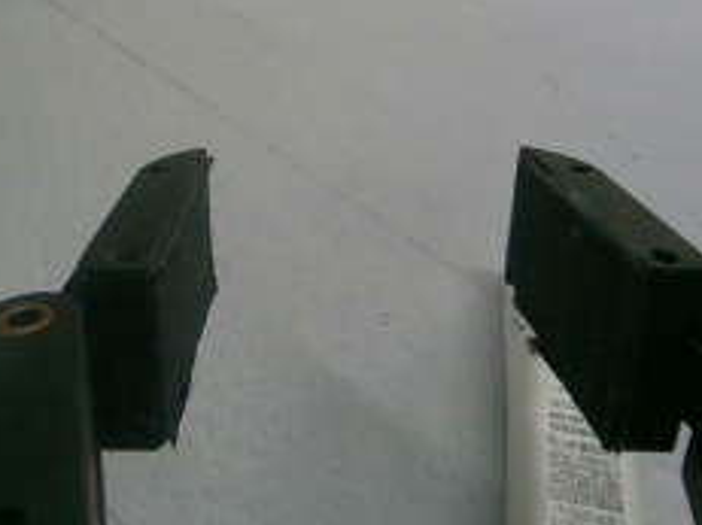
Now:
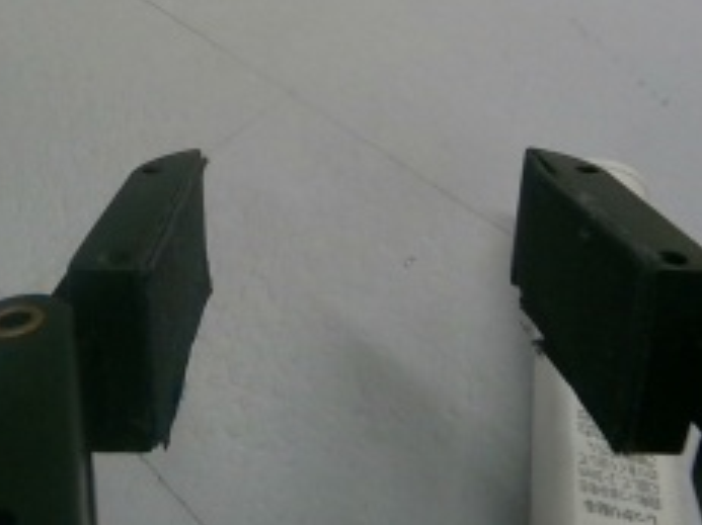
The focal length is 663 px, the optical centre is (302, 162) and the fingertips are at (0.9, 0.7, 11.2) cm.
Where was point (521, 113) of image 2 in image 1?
[494, 169]
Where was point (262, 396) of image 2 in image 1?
[240, 456]
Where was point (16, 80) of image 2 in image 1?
out of view
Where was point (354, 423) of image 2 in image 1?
[330, 484]
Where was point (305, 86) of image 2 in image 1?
[285, 141]
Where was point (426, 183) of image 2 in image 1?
[403, 239]
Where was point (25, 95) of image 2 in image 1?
[7, 149]
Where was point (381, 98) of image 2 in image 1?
[359, 153]
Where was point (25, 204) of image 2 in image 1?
[5, 261]
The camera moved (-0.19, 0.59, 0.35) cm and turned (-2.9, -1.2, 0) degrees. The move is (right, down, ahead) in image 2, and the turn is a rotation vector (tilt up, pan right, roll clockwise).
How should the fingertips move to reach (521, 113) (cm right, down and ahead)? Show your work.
Match in image 1: (494, 169)
Lens distortion: small
With the camera's turn undone = (494, 169) rotated by (2.9, 1.2, 0) degrees = (509, 135)
Parallax in y = 135 - 113 = 22 px
Pixels from centre = 135 - 162 = -27 px
Depth = (focal length × move down - pixels from centre × move ahead) / parallax = (663 × 0.59 - (-27) × 0.35) / 22 = (391.17 - (-9.45)) / 22 = 400.62 / 22 = 18.2 cm
Right of the camera = (x - centre x) × depth / focal length = (521 - 302) × 18.2 / 663 = 6.0 cm
Down from the camera = (y - centre y) × depth / focal length = (113 - 162) × 18.2 / 663 = -1.3 cm
Offset = (right, down, depth) - fingertips = (6.0, -1.3, 18.2) - (0.9, 0.7, 11.2) = (5.1, -2.0, 7.0) cm
If I closed now, would that point be between the fingertips? no
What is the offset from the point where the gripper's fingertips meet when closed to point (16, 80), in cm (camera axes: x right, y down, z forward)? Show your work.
Match in image 1: out of view, so can't triangulate
Depth by eye ≈ 19.4 cm
Right of the camera = (x - centre x) × depth / focal length = (16 - 302) × 19.4 / 663 = -8.4 cm
Down from the camera = (y - centre y) × depth / focal length = (80 - 162) × 19.4 / 663 = -2.4 cm
Offset = (right, down, depth) - fingertips = (-8.4, -2.4, 19.4) - (0.9, 0.7, 11.2) = (-9.3, -3.1, 8.2) cm
If I closed now, would that point be between the fingertips? no
